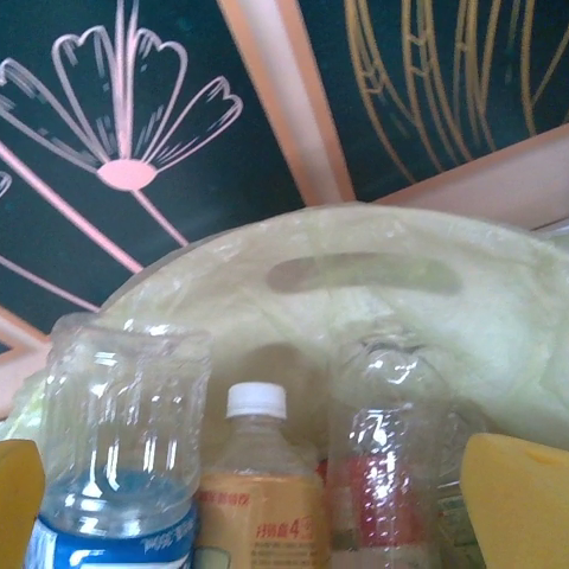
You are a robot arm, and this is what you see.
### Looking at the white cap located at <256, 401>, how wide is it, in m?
0.015m or so.

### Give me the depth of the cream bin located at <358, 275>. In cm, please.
Maybe 22.2cm.

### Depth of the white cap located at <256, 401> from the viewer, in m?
Around 0.224m.

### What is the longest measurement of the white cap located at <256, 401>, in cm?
About 2.8cm, I think.

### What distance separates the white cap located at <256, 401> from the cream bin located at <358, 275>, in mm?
Best guess: 77mm.

